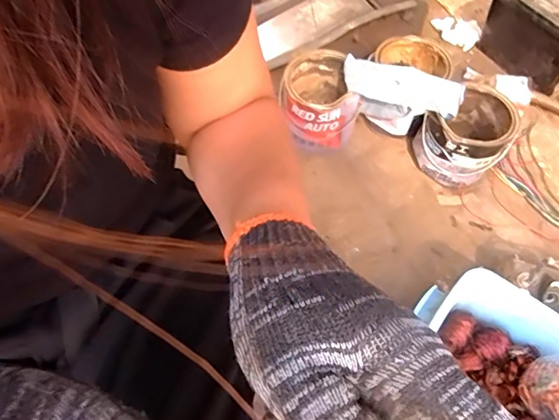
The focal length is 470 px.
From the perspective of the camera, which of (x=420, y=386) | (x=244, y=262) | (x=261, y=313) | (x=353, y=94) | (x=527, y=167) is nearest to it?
(x=420, y=386)

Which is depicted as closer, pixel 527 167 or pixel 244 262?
pixel 244 262

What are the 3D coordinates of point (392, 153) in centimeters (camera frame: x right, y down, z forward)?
(25.0, -12.5, 103.1)

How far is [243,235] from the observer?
20.9 cm

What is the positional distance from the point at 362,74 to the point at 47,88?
80.1cm

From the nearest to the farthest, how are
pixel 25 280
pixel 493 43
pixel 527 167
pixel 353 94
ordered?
pixel 25 280, pixel 353 94, pixel 527 167, pixel 493 43

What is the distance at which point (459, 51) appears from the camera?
1.197 m

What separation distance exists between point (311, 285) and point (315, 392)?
1.52 inches

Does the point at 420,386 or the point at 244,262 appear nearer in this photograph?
the point at 420,386

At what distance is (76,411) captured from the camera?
171 millimetres

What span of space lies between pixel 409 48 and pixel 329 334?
38.08 inches

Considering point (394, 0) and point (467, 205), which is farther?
point (394, 0)

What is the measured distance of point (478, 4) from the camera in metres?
1.274

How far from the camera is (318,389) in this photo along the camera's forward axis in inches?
6.02

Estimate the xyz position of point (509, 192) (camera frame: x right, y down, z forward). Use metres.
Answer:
(0.478, -0.037, 0.969)

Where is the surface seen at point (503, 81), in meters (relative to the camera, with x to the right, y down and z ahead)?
(0.487, -0.279, 1.012)

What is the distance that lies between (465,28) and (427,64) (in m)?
0.348

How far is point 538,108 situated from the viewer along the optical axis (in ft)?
3.523

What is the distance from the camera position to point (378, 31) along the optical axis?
3.454 feet

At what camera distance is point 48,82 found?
0.580ft

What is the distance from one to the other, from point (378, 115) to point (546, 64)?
39.7 cm

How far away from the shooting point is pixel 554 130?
3.453 ft

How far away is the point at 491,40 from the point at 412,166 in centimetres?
41.6
